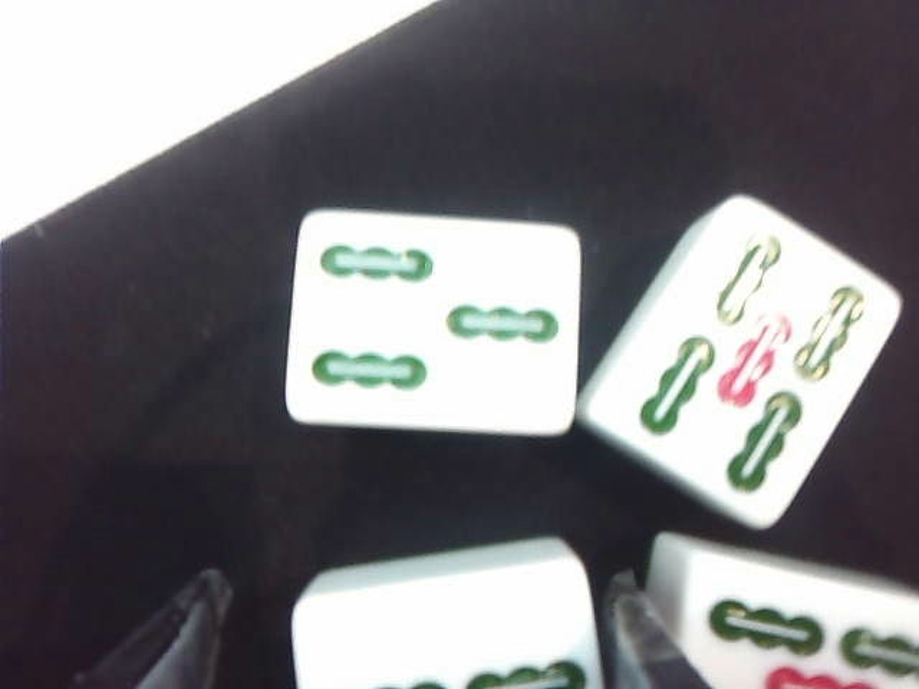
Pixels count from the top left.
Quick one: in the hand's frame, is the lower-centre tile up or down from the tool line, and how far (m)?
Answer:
Down by 0.002 m.
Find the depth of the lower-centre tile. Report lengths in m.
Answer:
0.096 m.
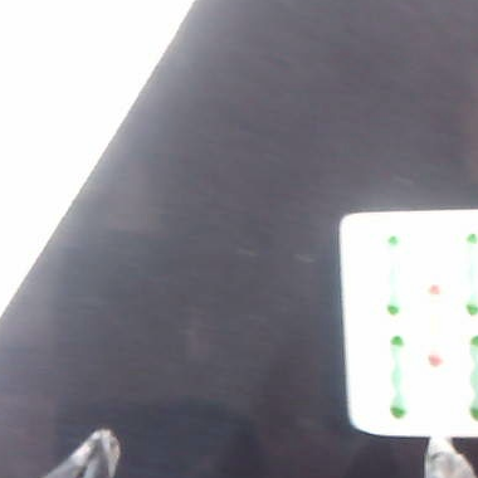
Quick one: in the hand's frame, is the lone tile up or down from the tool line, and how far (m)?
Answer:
Up by 0.007 m.
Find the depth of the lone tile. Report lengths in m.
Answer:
0.116 m.
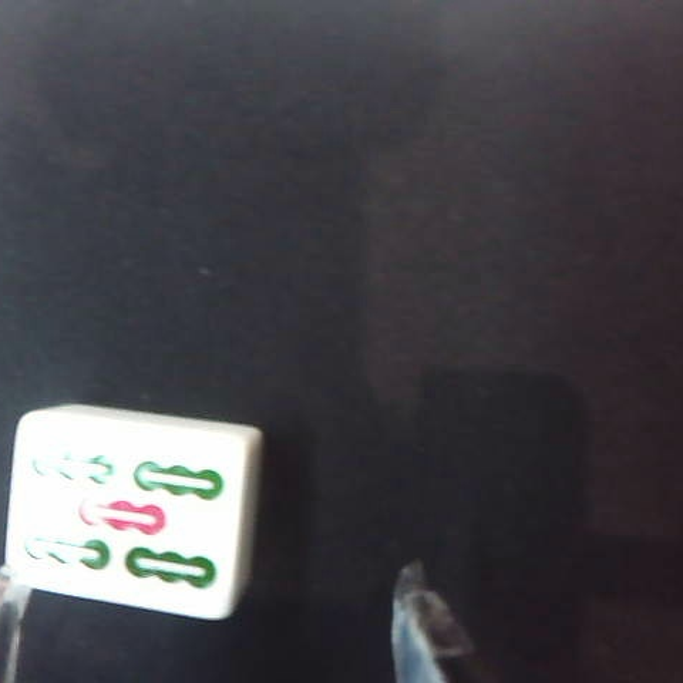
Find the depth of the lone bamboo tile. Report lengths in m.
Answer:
0.123 m.
